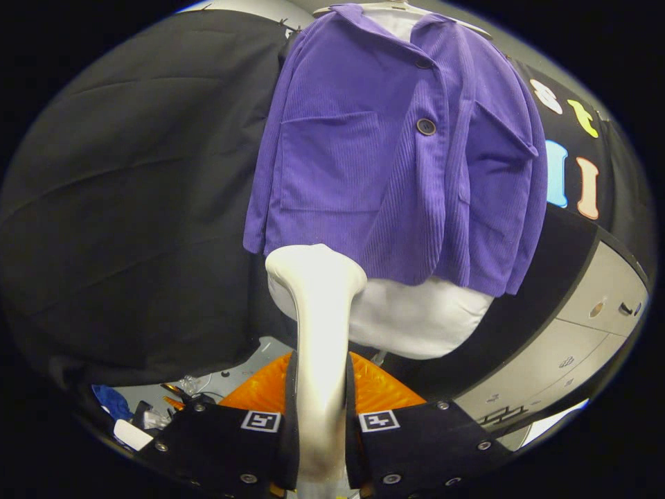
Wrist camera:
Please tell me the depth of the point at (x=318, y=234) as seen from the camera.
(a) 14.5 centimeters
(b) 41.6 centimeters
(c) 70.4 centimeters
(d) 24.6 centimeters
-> (d)
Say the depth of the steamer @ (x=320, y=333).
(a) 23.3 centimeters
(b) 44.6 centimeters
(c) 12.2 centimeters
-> (c)
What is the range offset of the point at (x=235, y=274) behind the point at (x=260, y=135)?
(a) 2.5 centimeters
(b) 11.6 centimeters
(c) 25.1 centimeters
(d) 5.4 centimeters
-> (b)
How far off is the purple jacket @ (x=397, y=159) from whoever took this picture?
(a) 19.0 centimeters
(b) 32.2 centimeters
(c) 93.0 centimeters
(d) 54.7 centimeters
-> (a)
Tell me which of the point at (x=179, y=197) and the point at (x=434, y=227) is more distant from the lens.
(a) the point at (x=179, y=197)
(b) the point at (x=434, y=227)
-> (a)
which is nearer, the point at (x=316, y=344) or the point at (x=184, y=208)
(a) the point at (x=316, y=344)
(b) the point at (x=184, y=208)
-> (a)
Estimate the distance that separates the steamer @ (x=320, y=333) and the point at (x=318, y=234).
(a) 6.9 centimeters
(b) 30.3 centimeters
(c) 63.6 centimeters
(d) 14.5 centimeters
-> (d)
